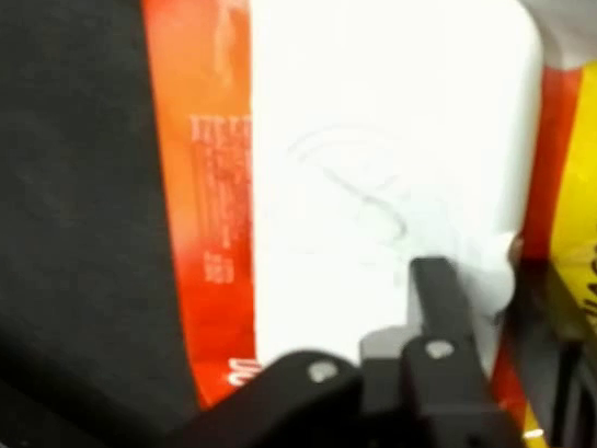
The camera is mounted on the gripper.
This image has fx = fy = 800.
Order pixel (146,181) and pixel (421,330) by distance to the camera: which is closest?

pixel (421,330)

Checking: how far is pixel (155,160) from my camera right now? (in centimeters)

25.2 centimetres

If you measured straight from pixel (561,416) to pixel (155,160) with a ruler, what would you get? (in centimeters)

15.8 centimetres

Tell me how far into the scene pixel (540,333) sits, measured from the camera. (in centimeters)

14.0 centimetres

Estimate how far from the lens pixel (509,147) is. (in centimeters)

14.7 centimetres

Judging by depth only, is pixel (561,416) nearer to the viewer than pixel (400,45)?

yes

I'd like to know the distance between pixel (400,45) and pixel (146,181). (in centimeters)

12.7 centimetres

